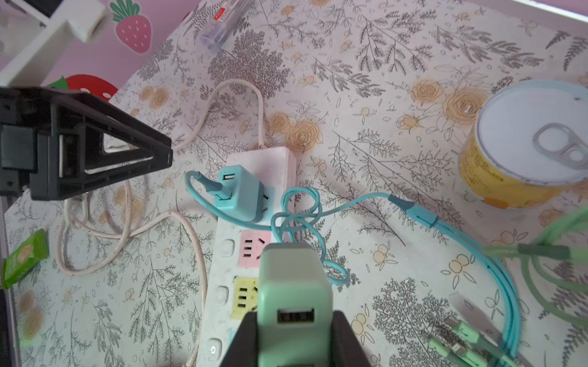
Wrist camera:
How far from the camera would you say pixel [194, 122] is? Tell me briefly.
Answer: Approximately 15.1 in.
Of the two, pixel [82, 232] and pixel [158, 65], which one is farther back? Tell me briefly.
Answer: Pixel [158, 65], it's more distant.
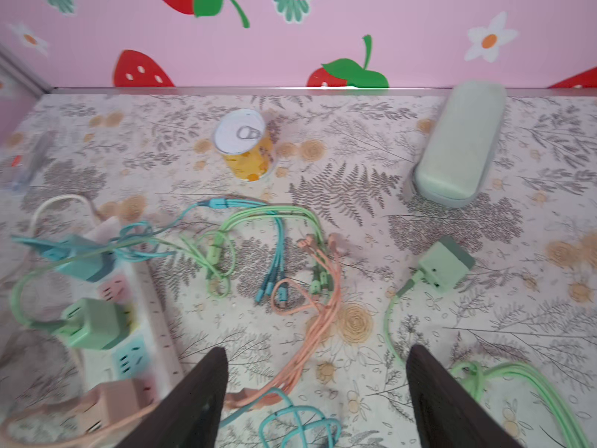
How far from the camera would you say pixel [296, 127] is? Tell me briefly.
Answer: Approximately 16.2 in.
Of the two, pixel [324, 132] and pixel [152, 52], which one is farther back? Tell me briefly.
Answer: Pixel [152, 52], it's more distant.
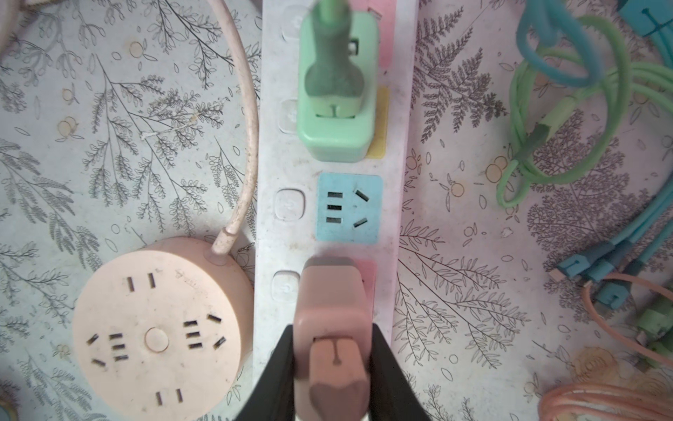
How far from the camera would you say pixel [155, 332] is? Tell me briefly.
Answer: Approximately 5.4 in.
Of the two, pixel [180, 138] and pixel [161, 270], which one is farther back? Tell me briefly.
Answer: Pixel [180, 138], it's more distant.
